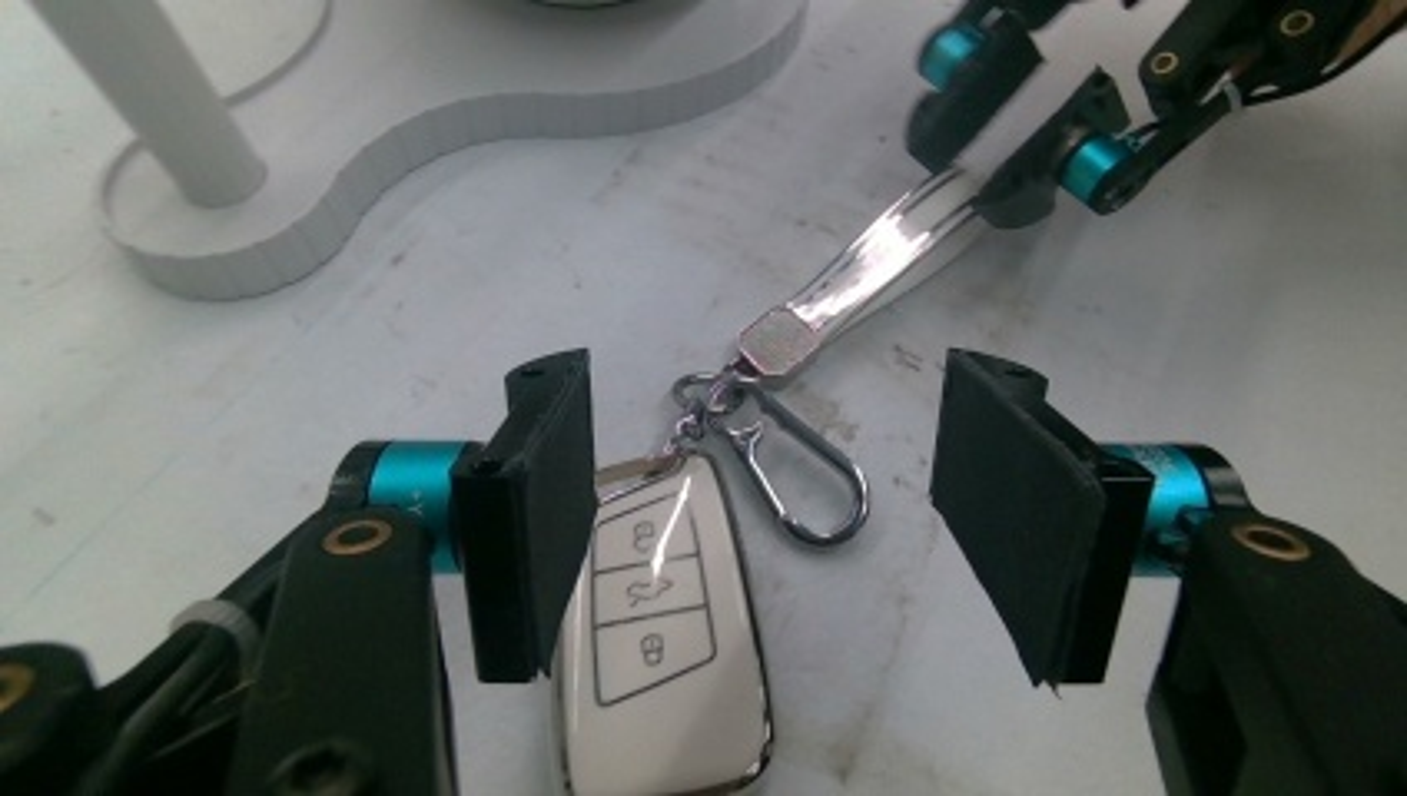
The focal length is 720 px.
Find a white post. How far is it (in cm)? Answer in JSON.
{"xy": [121, 38], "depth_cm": 14.5}
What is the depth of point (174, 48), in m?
0.154
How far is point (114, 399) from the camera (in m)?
0.166
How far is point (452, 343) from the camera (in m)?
0.180
